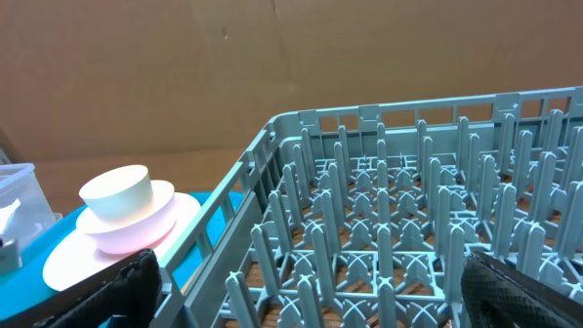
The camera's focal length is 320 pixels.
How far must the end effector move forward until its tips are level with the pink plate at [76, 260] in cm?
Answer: 21.7
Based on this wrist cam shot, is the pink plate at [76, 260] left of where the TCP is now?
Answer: yes
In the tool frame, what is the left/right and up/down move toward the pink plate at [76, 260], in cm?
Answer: left 28.4 / down 20.7
